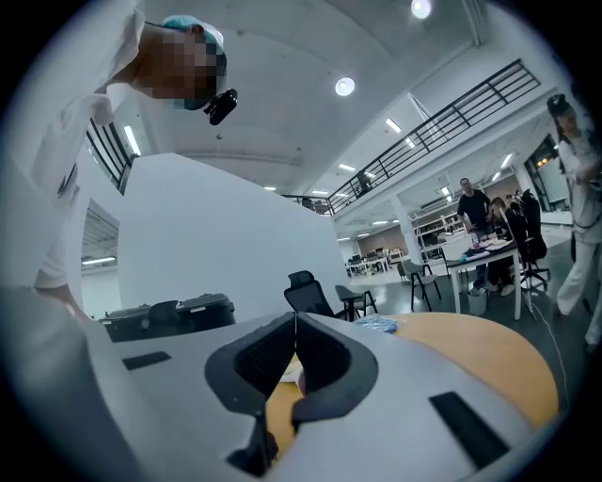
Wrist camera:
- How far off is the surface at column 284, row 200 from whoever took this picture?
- about 2.51 m
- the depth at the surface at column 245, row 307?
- about 1.62 m
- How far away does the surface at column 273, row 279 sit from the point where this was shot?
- about 1.94 m
